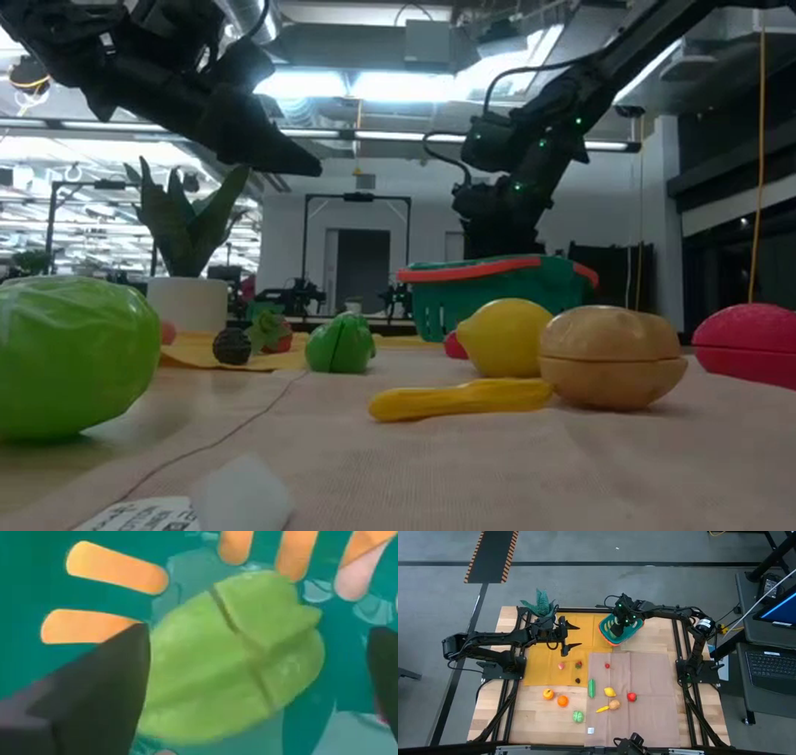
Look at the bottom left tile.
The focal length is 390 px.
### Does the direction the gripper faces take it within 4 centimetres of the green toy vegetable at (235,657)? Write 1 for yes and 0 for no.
1

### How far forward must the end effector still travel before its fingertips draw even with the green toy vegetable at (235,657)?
3.7 centimetres.

